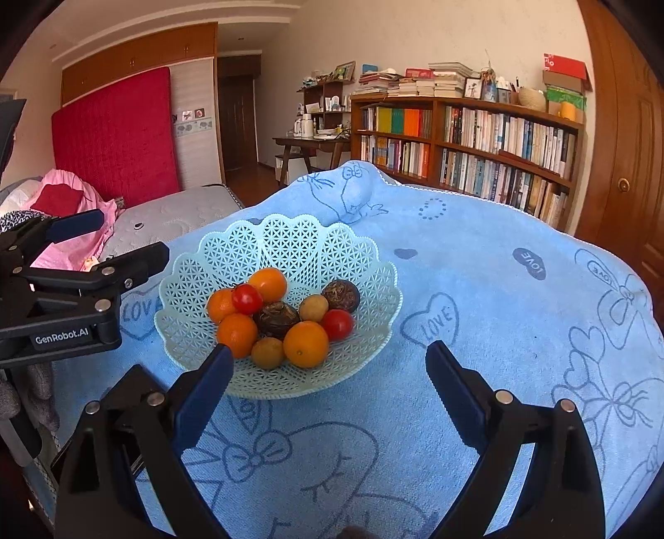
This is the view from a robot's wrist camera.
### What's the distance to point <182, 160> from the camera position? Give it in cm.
280.8

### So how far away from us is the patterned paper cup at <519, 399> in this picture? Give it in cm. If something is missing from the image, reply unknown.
unknown

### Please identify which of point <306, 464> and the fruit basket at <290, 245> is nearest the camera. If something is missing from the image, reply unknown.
point <306, 464>

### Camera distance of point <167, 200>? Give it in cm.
186.9

